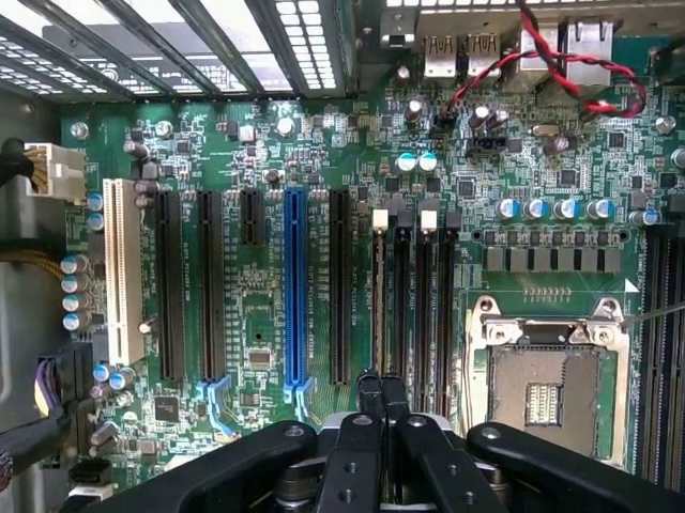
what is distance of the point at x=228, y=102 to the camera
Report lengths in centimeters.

I'd say 19.7 centimeters.

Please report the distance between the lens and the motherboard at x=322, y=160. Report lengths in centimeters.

19.6 centimeters from the camera.

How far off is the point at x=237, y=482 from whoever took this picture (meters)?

That's 0.086 meters.

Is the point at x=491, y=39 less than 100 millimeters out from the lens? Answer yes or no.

No.

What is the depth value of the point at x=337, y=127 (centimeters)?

19.5 centimeters.

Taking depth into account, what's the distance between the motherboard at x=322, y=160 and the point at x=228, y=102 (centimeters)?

Approximately 5.2 centimeters.

